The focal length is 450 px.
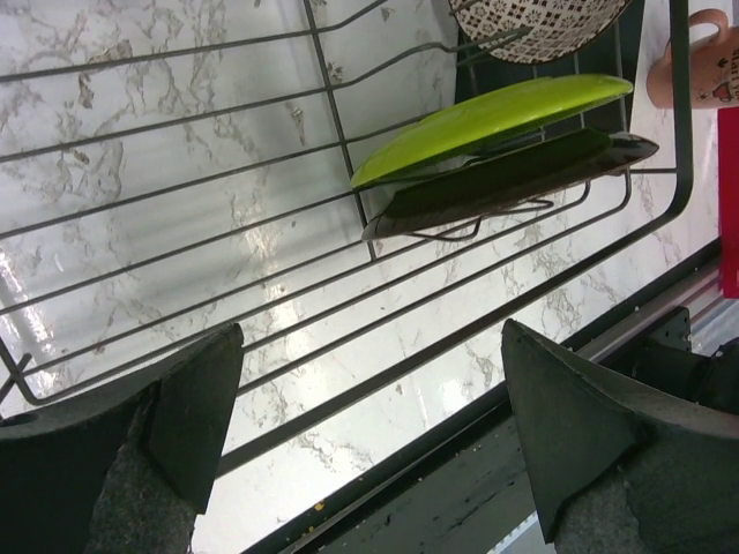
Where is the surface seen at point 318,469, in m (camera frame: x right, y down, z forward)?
(-0.041, 0.133, 0.315)

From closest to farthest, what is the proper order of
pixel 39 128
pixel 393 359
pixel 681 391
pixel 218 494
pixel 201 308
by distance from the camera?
1. pixel 39 128
2. pixel 201 308
3. pixel 218 494
4. pixel 393 359
5. pixel 681 391

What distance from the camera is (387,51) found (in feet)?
0.972

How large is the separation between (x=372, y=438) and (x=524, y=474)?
0.180 m

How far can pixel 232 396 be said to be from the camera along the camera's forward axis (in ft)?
0.452

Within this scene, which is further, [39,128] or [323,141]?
[323,141]

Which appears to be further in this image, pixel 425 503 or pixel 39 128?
pixel 425 503

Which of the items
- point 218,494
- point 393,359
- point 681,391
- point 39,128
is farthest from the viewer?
point 681,391

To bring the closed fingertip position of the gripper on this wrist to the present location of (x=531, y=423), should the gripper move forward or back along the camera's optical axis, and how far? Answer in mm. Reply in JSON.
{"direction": "back", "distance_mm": 28}

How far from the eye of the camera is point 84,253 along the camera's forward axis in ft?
0.748

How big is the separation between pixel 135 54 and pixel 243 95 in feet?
0.181

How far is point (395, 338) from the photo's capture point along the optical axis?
1.092 feet

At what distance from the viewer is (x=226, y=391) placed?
0.133m

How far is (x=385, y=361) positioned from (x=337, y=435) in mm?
62

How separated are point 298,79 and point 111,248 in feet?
0.469

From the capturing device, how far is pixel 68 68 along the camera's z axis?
21.4 centimetres

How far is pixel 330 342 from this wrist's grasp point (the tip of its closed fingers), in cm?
16.1

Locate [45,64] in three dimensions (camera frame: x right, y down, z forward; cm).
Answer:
(-15.5, -10.1, 21.0)

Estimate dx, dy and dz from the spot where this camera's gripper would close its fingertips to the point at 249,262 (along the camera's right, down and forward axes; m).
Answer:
(-0.074, -0.028, 0.122)

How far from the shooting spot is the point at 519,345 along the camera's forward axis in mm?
132

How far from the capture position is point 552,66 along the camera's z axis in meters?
0.370

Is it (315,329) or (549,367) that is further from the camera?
(315,329)

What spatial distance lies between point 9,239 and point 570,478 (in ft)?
0.827

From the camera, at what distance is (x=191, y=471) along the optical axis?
108mm

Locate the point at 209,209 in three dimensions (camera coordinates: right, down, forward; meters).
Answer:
(-0.094, -0.039, 0.255)

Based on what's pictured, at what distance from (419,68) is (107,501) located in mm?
307

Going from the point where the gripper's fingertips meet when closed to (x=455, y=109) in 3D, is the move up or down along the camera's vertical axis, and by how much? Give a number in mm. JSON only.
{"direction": "up", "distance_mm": 94}
